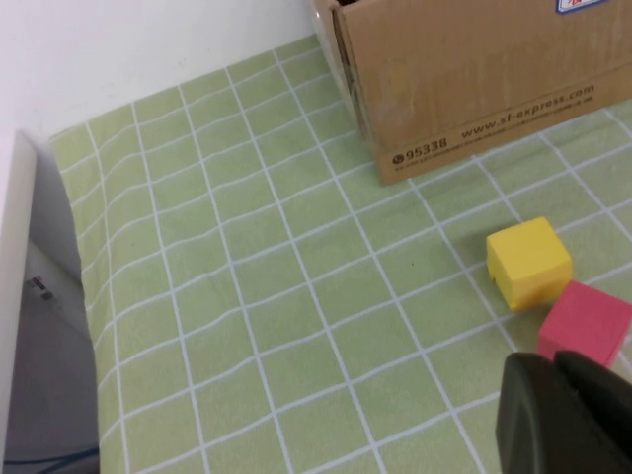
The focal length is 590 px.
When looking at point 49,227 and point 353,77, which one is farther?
point 49,227

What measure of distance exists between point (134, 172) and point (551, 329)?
1.207ft

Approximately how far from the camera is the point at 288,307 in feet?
1.329

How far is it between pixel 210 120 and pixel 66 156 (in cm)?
15.0

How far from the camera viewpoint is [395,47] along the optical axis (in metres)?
0.349

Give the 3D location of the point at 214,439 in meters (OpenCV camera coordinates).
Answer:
(-0.059, 0.119, 0.363)

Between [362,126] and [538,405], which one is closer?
[538,405]

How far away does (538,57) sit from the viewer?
1.237ft

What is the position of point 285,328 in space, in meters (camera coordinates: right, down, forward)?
(-0.018, 0.056, 0.397)

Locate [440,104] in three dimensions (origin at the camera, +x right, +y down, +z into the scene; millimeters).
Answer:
(84, -92, 391)

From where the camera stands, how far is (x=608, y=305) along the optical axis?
314 mm

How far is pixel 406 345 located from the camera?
1.210ft

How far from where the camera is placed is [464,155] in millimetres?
439

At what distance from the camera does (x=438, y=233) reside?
0.411 metres

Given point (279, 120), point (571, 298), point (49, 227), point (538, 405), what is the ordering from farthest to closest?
point (49, 227) > point (279, 120) > point (571, 298) > point (538, 405)

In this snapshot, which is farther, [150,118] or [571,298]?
[150,118]

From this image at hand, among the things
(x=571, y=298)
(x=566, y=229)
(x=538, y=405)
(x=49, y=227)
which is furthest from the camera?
(x=49, y=227)

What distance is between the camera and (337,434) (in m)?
0.347

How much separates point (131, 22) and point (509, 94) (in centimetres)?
33.0

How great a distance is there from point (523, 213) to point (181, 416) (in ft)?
0.855

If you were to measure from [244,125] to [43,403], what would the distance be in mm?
544

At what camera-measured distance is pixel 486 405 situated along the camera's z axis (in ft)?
1.104

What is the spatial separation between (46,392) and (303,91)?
561mm
